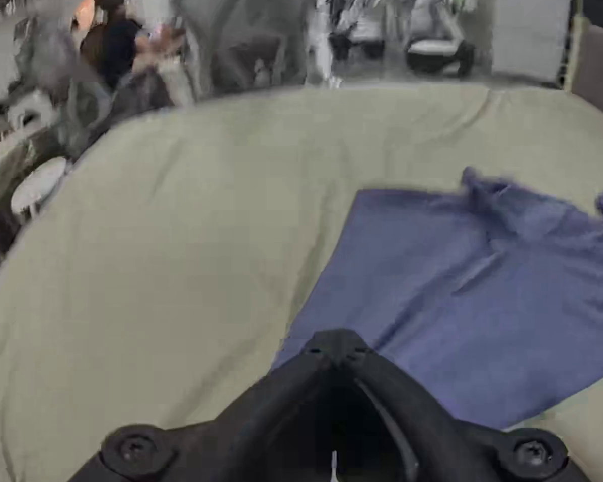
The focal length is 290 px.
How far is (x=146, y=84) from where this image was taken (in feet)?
3.828

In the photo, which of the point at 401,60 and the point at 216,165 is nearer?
the point at 216,165

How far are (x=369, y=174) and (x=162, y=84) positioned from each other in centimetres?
134.2

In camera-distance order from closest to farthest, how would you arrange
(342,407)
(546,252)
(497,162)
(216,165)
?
1. (342,407)
2. (546,252)
3. (497,162)
4. (216,165)

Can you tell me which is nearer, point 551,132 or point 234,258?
point 234,258

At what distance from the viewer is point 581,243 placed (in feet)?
0.941

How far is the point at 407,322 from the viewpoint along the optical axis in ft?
0.911

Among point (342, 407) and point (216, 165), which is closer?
point (342, 407)

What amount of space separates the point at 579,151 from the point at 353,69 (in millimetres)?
2644

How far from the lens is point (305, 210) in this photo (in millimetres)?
431

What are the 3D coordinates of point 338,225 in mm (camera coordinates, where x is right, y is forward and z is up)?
(52, 398, 22)

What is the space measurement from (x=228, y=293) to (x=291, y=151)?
1.097ft

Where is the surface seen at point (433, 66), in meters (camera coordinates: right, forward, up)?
(1.262, 2.225, 1.689)

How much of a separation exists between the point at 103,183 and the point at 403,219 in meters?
0.685

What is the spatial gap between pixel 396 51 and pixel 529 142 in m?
3.293

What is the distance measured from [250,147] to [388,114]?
0.344m

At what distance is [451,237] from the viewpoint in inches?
13.61

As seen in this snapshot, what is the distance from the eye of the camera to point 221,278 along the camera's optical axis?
14.25 inches

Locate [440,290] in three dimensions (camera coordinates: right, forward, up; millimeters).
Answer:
(156, 297, -59)

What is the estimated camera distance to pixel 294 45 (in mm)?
927

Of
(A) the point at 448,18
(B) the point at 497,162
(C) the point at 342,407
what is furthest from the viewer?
(A) the point at 448,18

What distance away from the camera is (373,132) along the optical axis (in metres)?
0.580

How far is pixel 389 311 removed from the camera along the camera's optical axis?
0.283 m
